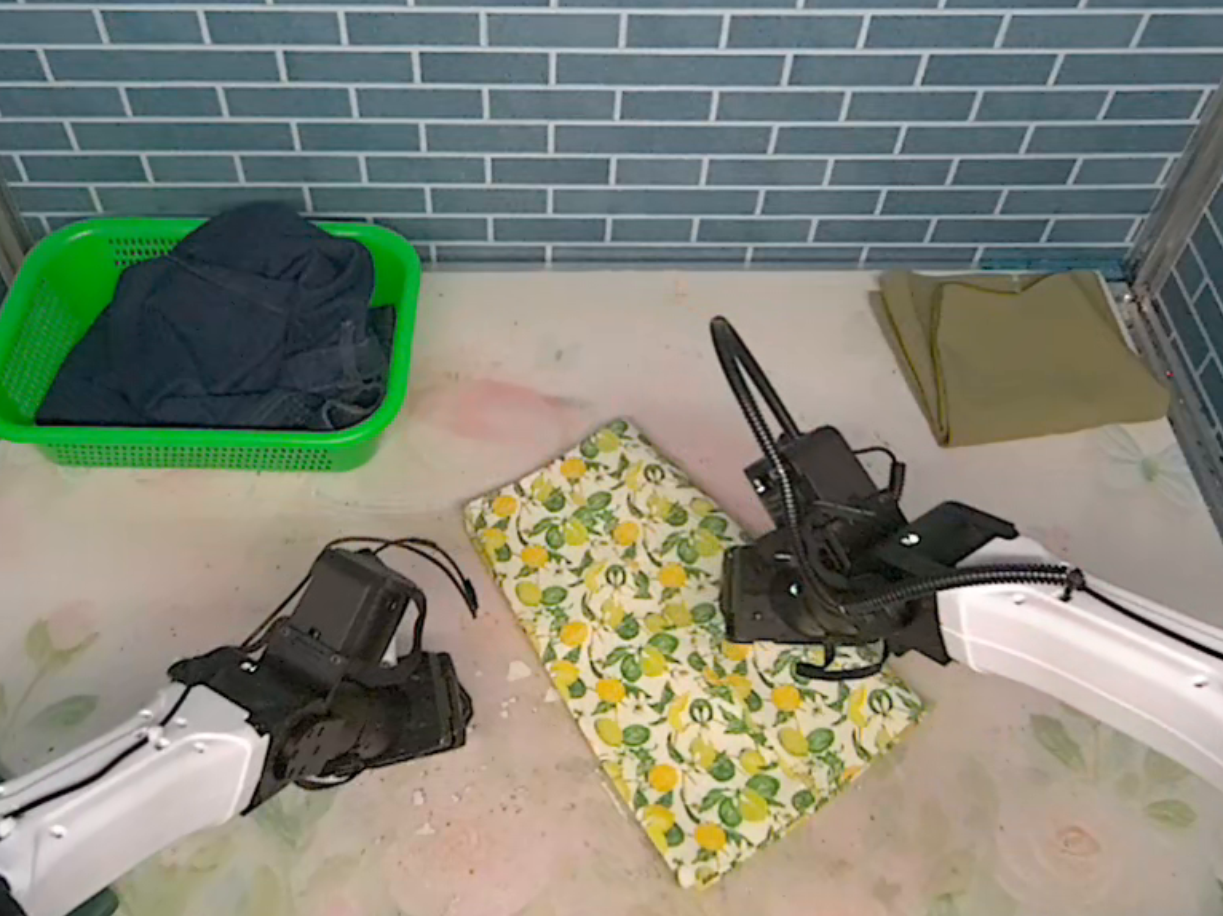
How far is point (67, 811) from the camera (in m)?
0.503
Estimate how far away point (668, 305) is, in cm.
122.0
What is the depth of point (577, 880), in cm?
84.9
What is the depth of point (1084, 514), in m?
1.070
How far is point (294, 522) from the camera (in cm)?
104.9
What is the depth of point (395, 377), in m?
1.033
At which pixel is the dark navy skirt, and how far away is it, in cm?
(264, 318), 110.9 cm
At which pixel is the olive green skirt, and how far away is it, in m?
(1038, 353), 1.154 m
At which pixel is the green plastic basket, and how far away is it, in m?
(53, 275), 1.130 m
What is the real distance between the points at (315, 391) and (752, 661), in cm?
45.1
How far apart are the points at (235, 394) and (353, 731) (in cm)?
44.6
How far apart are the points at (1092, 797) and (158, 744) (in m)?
0.701
